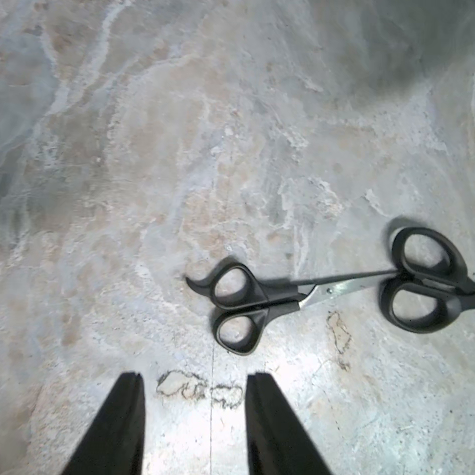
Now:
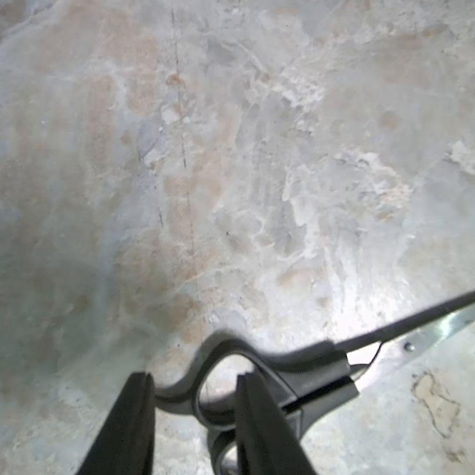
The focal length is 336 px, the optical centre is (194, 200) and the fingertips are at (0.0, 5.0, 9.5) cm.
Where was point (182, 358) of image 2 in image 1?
[207, 266]
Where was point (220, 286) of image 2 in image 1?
[236, 231]
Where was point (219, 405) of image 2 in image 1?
[223, 299]
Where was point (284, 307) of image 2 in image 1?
[267, 252]
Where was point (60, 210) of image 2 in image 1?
[161, 164]
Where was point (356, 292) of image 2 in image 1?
[306, 255]
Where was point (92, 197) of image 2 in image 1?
[179, 161]
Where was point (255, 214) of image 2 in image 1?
[262, 196]
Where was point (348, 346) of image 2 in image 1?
[298, 283]
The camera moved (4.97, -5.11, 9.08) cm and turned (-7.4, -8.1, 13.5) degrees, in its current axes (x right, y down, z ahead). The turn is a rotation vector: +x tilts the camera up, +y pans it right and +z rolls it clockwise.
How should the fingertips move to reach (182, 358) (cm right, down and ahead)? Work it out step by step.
In image 1: (207, 266)
Lens distortion: small
With the camera's turn undone = (207, 266) rotated by (7.4, 8.1, -13.5) degrees = (264, 212)
Disparity in y = 212 − 358 = -146 px
Pixels from centre = 212 − 200 = 12 px
Depth = (focal length × move down − pixels from centre × move ahead) / disparity = (336 × (-5.11) − 12 × 9.08) / (-146) = (-1716.96 − 108.96) / (-146) = -1825.92 / (-146) = 12.5 cm
Right of the camera ≈ -0.5 cm
Down from the camera ≈ 5.5 cm
From the fingertips = (right, down, depth) − fingertips = (-0.5, 5.5, 12.5) − (0.0, 5.0, 9.5) = (-0.5, 0.5, 3.0) cm
Between the fingers? no
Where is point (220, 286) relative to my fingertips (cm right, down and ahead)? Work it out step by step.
In image 1: (236, 231)
Lens distortion: small
With the camera's turn undone = (236, 231) rotated by (7.4, 8.1, -13.5) degrees = (286, 171)
Disparity in y = 171 − 286 = -115 px
Pixels from centre = 171 − 200 = -29 px
Depth = (focal length × move down − pixels from centre × move ahead) / disparity = (336 × (-5.11) − (-29) × 9.08) / (-115) = (-1716.96 − (-263.32)) / (-115) = -1453.64 / (-115) = 12.6 cm
Right of the camera ≈ 1.0 cm
Down from the camera ≈ 3.0 cm
From the fingertips = (right, down, depth) − fingertips = (1.0, 3.0, 12.6) − (0.0, 5.0, 9.5) = (1.0, -2.0, 3.1) cm
Between the fingers? no
